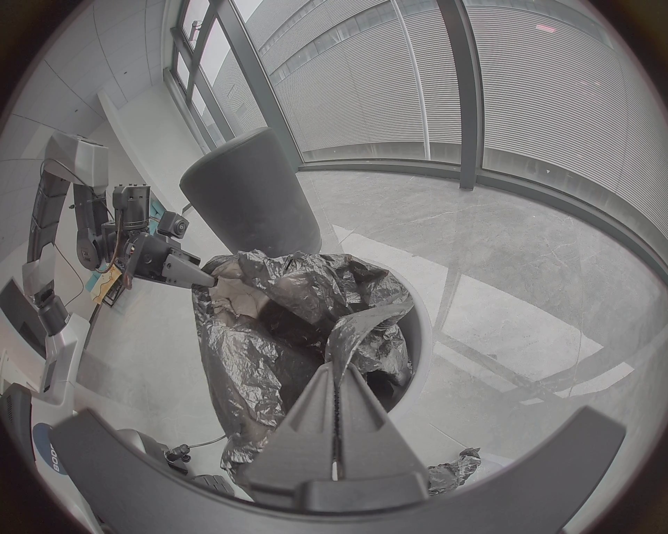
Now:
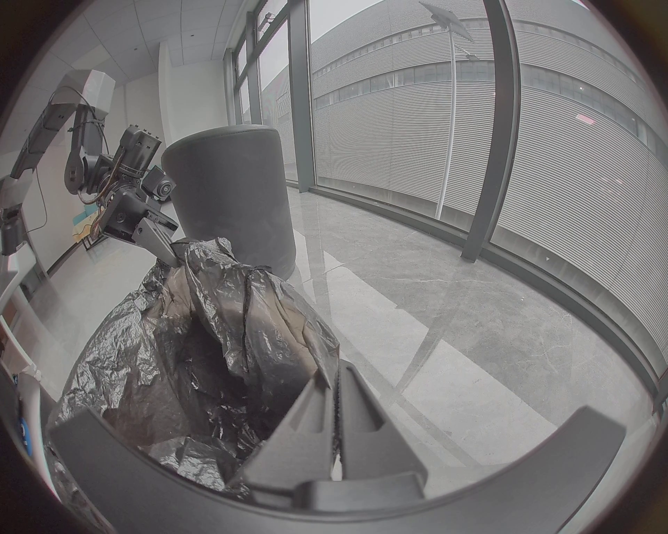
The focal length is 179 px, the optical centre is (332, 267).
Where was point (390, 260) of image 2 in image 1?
[400, 207]
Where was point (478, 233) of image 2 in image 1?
[469, 162]
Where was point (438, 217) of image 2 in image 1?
[429, 156]
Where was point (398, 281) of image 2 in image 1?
[413, 223]
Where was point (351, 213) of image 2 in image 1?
[348, 177]
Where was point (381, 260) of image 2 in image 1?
[392, 210]
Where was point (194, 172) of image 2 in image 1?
[219, 186]
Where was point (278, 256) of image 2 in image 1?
[308, 232]
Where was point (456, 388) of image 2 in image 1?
[484, 290]
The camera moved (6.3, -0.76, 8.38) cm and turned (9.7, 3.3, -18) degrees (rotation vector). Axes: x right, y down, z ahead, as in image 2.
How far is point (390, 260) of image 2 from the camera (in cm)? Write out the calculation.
In image 1: (400, 207)
Lens distortion: small
With the camera's turn undone = (400, 207) rotated by (-9.7, -3.3, 18) degrees = (396, 260)
Parallax in x = 396 - 390 = 6 px, too small to triangulate
Estimated depth ≈ 57.8 cm
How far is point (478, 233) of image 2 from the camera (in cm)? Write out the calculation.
In image 1: (469, 162)
Lens distortion: too large to triangulate
Estimated depth ≈ 51.1 cm
